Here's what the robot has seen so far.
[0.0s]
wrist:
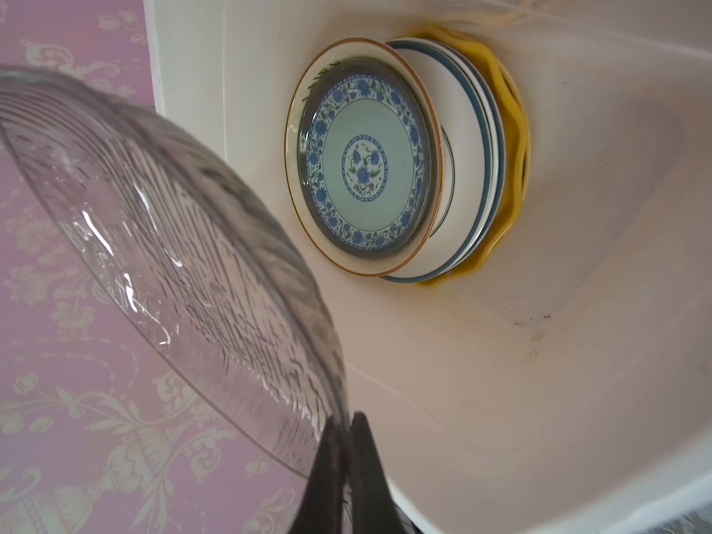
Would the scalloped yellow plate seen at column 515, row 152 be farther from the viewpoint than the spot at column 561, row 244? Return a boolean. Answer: False
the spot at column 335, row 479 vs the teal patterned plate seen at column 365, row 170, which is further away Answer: The teal patterned plate seen at column 365, row 170
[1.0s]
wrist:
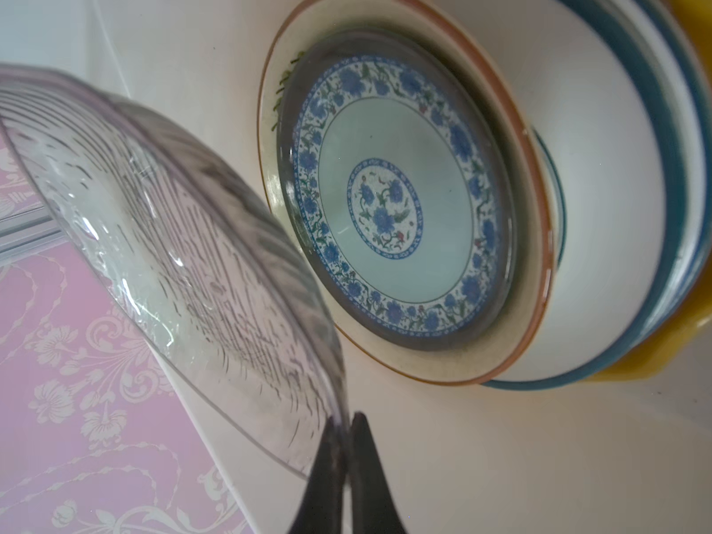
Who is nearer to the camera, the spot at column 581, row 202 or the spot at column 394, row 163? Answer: The spot at column 581, row 202
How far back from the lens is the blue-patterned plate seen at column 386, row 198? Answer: 0.158 m
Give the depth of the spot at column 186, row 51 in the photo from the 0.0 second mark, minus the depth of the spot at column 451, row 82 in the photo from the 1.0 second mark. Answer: 0.114 m
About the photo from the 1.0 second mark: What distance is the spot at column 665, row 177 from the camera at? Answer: 0.081 m
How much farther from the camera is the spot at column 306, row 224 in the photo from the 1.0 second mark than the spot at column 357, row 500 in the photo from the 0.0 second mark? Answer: 0.147 m
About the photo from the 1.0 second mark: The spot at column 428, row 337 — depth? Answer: 0.166 m
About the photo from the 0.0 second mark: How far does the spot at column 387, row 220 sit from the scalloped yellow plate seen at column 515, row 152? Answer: 0.107 m
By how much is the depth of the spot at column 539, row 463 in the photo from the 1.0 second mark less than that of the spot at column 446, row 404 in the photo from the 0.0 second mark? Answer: 0.062 m
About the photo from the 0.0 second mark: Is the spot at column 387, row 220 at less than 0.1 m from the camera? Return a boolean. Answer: False
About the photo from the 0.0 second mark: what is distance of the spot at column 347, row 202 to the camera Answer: 0.294 m
